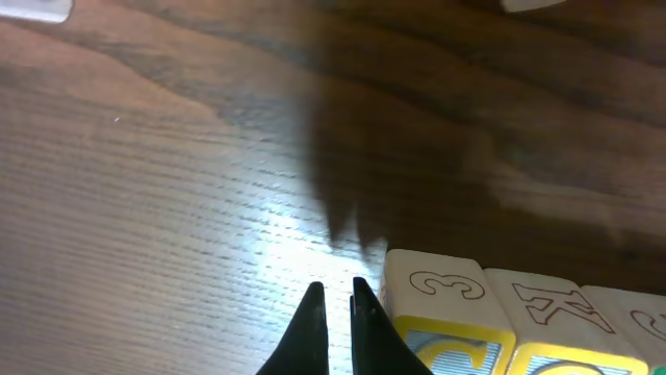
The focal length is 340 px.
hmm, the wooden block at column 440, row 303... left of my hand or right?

right

